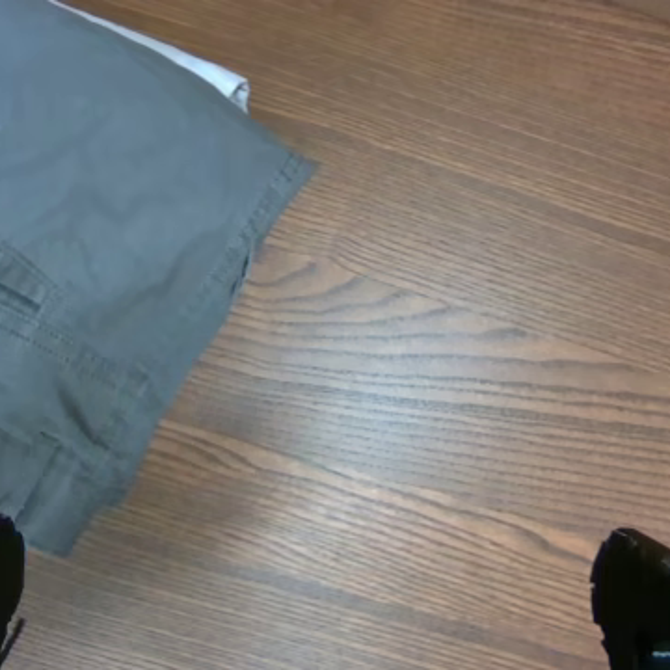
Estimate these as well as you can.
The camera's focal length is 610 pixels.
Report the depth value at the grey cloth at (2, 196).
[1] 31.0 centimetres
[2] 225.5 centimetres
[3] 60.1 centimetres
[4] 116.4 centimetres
1
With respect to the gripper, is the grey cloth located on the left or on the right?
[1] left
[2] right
1
